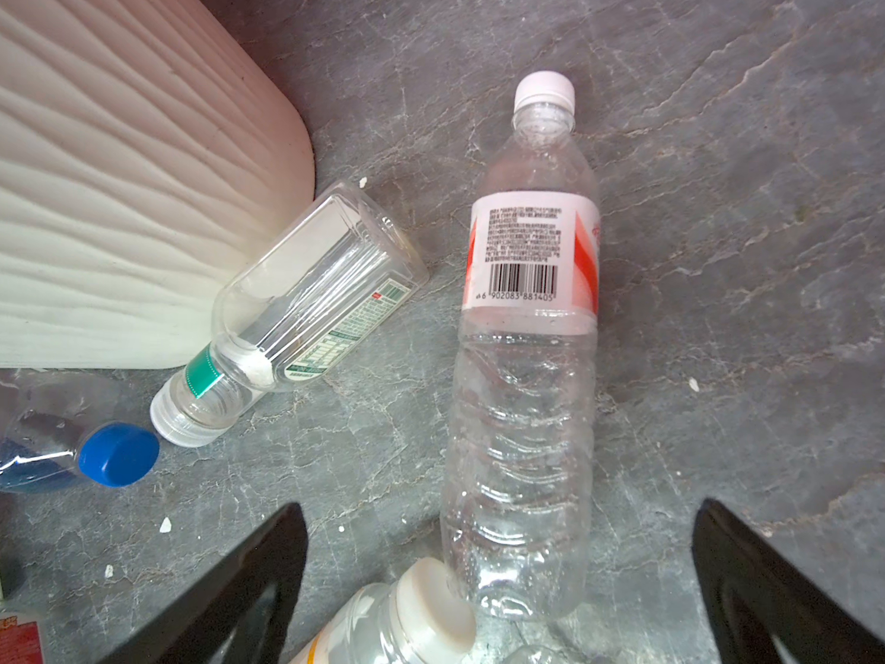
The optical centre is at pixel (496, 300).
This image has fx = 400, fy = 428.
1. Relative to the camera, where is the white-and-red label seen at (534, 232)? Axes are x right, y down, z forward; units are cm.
1.7, -2.6, 16.9
